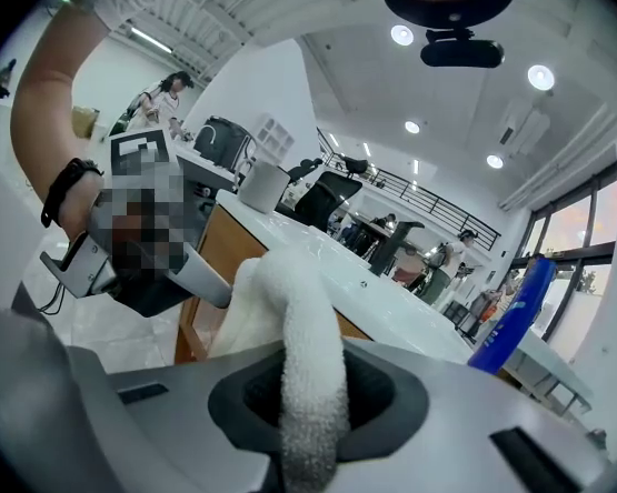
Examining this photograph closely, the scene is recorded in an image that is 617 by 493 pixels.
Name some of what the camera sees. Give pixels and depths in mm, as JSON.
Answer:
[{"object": "cloth", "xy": [295, 310], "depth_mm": 86}]

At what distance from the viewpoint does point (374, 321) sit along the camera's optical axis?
0.576 ft

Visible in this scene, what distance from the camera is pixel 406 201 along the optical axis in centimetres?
534.2

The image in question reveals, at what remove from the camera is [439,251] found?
6.523 ft

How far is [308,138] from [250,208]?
517.0 centimetres

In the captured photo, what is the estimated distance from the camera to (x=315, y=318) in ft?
0.262

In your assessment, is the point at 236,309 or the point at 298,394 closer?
the point at 298,394

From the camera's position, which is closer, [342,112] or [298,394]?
[298,394]

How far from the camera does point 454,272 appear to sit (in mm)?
1843

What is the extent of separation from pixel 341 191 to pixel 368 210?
4.803m

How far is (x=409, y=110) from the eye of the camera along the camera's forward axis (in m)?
3.744

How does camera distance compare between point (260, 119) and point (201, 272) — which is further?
point (260, 119)

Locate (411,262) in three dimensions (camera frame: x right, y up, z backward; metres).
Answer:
(3.237, -0.500, -4.689)

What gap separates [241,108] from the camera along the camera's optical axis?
8.926 ft

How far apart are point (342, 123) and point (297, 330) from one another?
7.445 metres

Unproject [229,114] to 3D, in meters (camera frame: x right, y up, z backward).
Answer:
(-1.548, 2.515, -2.615)

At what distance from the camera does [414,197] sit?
5264 millimetres

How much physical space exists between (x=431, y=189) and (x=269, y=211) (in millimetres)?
6933
